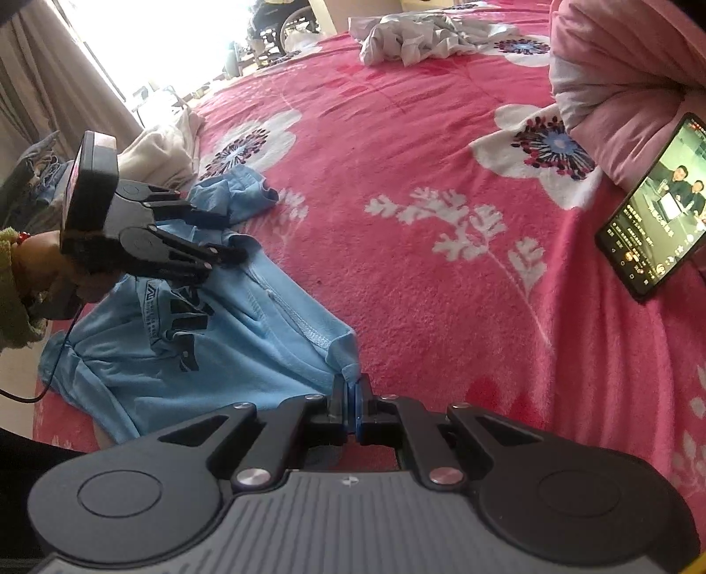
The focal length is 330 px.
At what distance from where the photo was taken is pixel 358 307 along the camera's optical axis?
265 millimetres

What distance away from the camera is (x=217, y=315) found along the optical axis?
0.886 feet

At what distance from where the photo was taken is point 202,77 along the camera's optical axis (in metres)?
2.203

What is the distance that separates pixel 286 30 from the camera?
1.514 meters

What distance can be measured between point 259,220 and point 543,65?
557mm

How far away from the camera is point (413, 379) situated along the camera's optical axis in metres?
0.225

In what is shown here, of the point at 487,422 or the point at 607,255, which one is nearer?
the point at 487,422

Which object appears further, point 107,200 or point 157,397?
point 157,397

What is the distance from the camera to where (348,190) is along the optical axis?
1.123ft

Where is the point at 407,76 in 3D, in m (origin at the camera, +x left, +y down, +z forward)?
(-0.094, -0.398, 0.468)

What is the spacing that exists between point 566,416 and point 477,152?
282mm

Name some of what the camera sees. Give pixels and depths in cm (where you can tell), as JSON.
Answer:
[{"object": "pink quilt", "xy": [618, 66]}, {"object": "light-blue shirt", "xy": [230, 335], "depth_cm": 24.7}, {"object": "pink flowered blanket", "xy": [419, 146], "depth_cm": 35.1}, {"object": "phone", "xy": [657, 212]}]

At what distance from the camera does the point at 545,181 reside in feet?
0.904

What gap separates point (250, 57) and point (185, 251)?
7.763 feet

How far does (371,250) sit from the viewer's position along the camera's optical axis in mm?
291

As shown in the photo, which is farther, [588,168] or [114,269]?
[588,168]

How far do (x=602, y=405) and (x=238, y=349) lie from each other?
269 millimetres

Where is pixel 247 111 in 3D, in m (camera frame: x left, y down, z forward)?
(0.218, -0.400, 0.575)
